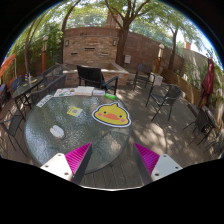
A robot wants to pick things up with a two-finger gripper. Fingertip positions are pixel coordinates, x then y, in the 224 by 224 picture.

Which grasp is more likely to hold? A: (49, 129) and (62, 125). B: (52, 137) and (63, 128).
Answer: B

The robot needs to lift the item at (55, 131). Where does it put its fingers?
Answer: [[52, 136], [61, 127]]

